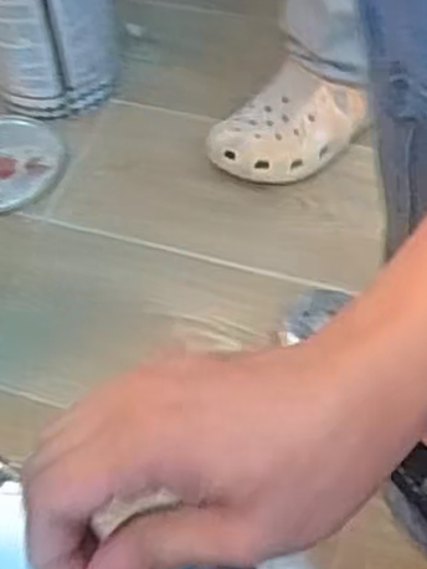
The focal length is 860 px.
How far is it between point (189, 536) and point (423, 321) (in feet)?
0.355

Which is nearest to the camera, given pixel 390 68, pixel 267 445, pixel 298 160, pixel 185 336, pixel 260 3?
pixel 267 445

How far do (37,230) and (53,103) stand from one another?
6.82 inches

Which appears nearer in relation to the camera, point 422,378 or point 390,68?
point 422,378

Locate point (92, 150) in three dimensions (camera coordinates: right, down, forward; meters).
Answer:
(-0.141, -0.156, 0.993)

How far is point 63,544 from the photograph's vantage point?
29.7cm

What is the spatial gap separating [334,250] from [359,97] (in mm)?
176

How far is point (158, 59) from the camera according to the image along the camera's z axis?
3.588 feet

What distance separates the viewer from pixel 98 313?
87.1cm

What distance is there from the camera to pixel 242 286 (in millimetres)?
886

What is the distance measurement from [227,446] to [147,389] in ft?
0.111

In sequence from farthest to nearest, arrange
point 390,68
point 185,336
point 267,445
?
1. point 185,336
2. point 390,68
3. point 267,445

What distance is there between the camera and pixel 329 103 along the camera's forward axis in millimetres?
921

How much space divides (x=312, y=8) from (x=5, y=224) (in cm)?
40.8

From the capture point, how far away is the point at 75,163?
98.2cm

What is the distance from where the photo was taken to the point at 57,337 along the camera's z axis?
0.849 m

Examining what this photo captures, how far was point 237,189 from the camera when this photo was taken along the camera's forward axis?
95.3 cm

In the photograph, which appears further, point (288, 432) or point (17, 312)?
point (17, 312)

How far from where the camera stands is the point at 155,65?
1086mm

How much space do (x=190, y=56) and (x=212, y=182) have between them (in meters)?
0.232

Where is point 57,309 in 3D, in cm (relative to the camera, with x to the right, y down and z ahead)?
(-15.7, 2.5, 87.1)

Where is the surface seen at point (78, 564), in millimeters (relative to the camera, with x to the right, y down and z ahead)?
(-46, 94, 301)
